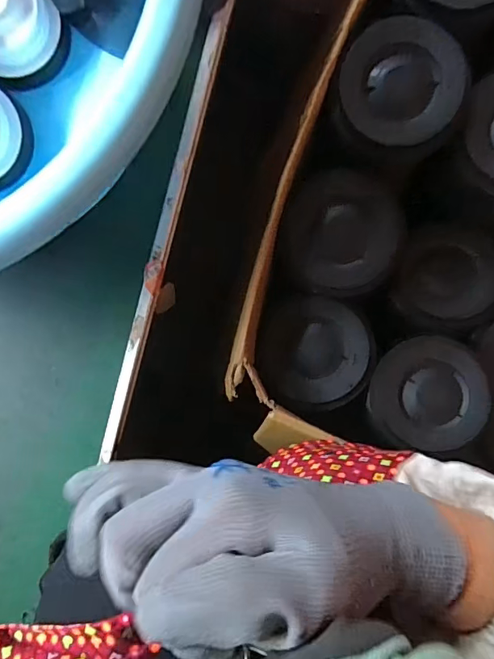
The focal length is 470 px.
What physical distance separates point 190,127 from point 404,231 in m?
0.22

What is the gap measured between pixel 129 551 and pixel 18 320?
10.12 inches

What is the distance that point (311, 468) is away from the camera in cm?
34.1

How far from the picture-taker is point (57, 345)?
0.38m

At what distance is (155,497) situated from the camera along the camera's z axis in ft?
0.65

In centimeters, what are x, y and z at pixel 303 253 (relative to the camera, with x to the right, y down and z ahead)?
(5.8, -7.3, 47.7)

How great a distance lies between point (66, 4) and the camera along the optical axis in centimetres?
35.3

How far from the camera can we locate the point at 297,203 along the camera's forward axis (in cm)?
46.8

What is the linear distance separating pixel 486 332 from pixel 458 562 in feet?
1.19

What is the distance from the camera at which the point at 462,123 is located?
44.2 centimetres

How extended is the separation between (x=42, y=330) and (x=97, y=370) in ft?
0.18

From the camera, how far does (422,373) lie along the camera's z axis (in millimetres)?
462

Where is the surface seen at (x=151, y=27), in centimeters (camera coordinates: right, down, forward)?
(-4.6, -14.6, 24.8)

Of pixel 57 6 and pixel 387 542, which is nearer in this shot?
pixel 387 542

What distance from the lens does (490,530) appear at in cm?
22.9

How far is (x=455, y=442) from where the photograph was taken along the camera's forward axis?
1.471ft

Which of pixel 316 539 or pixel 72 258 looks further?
pixel 72 258

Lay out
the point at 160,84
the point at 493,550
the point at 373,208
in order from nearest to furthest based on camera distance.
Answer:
the point at 493,550, the point at 160,84, the point at 373,208

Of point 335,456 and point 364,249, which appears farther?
point 364,249

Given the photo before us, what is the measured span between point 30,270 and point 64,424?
0.12 metres

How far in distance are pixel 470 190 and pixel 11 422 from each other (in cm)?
46.1

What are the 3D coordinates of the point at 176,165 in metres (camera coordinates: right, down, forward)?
(-0.054, -0.125, 0.381)

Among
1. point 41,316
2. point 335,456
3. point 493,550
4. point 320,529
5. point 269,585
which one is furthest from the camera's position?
point 41,316
